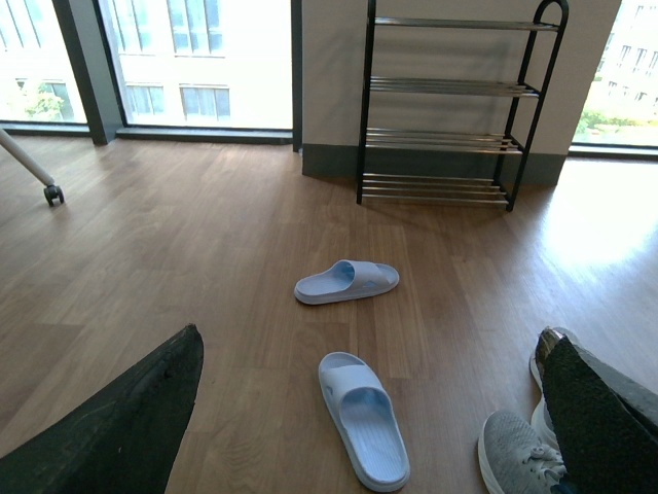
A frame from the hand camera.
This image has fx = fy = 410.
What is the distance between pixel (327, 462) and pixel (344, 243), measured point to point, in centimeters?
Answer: 60.1 centimeters.
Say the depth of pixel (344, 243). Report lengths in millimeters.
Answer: 1094 millimeters.
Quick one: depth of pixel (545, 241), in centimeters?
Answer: 111.3 centimeters.
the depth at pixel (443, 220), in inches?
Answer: 48.1 inches.
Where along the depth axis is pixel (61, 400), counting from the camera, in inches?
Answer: 26.3 inches.
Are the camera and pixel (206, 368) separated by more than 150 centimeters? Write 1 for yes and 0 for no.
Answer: 0
